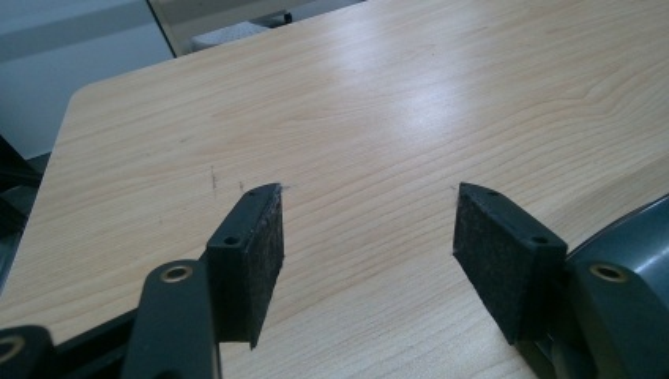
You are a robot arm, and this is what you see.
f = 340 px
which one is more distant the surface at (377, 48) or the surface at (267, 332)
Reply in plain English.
The surface at (377, 48) is further away.
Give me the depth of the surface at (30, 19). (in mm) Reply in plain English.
Around 1064 mm.
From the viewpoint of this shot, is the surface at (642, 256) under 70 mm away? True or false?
false
